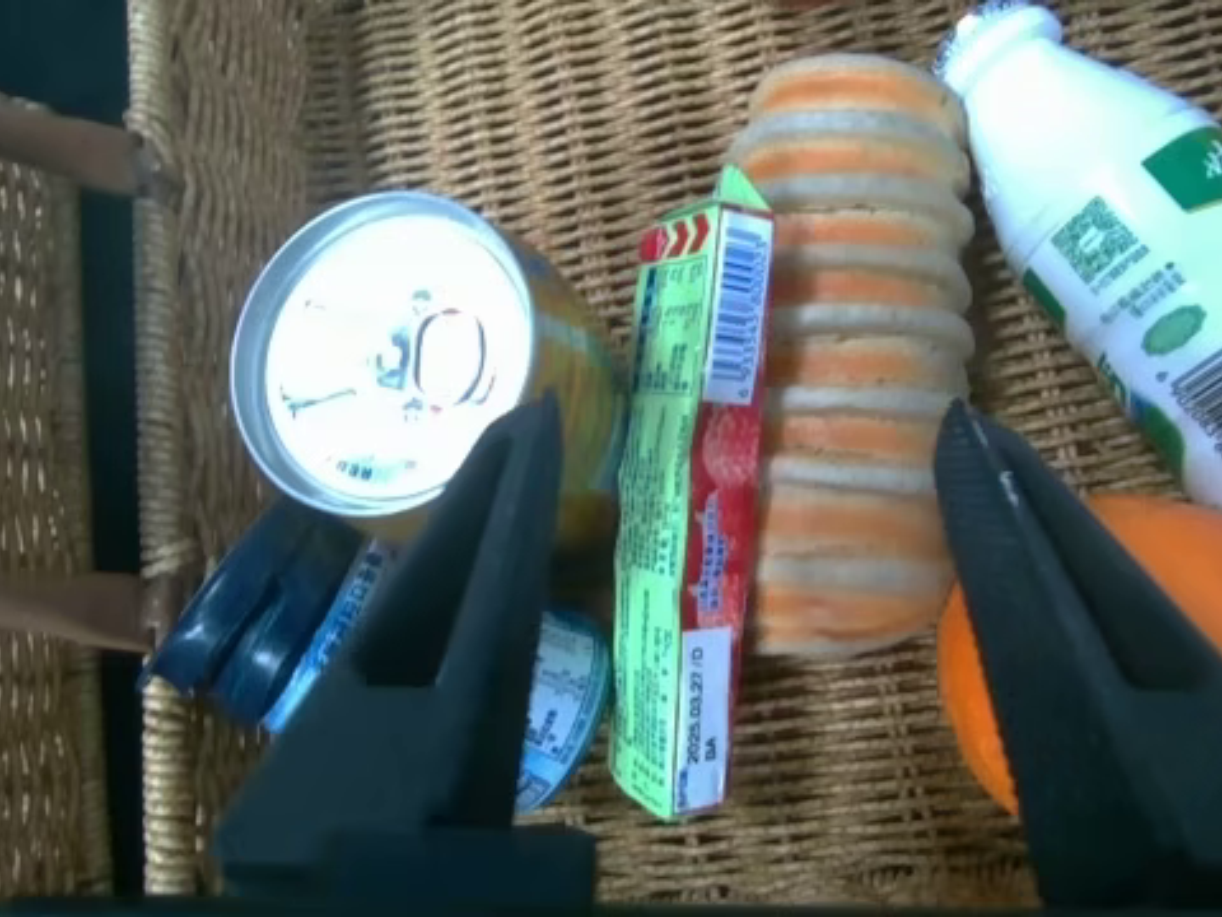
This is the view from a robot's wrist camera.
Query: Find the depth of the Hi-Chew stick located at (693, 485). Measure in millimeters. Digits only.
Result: 170
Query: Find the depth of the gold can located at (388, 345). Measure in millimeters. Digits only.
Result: 149
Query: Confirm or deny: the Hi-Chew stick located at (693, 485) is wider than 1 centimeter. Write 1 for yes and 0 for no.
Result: 1
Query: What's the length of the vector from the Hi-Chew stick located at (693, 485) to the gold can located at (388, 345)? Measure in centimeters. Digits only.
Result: 6.5
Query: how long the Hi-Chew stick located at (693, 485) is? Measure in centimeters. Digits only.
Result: 12.9
